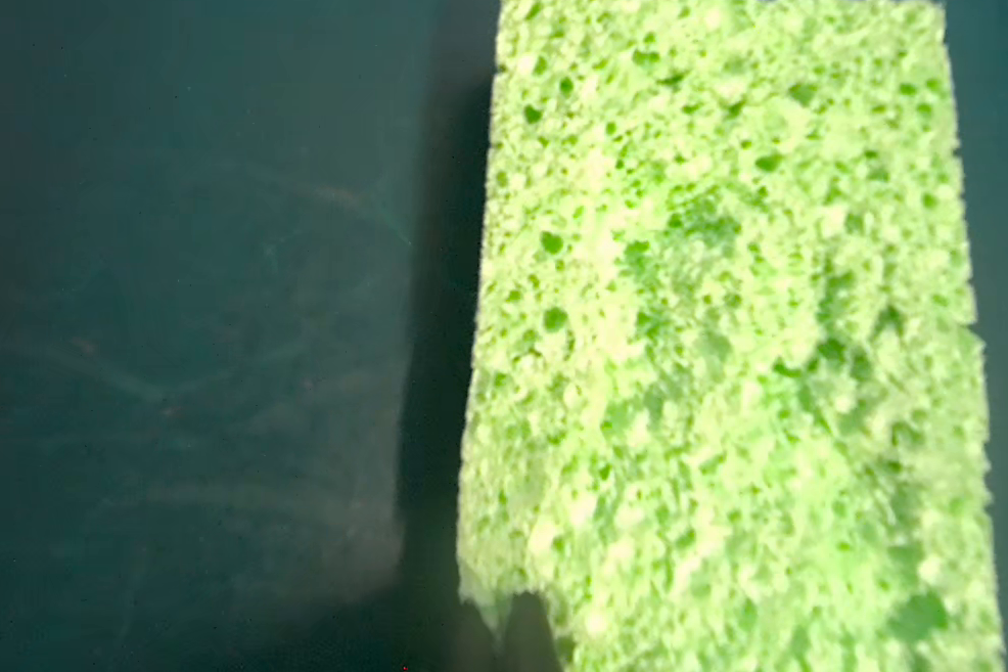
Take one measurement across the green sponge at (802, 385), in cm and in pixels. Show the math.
Real size ≈ 7.2 cm
Opposite edges: (470, 385), (984, 385)
Size in the image = 984 - 470 = 514 px
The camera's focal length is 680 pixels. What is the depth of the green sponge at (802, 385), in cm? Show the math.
Depth = focal length · real size / size in the image = 680 · 7.2 / 514 = 9.5 cm
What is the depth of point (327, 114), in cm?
11.7
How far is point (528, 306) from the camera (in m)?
0.098
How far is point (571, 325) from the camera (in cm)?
9.7
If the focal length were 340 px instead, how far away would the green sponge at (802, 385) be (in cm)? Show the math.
Depth = focal length · real size / size in the image = 340 · 7.2 / 514 = 4.8 cm
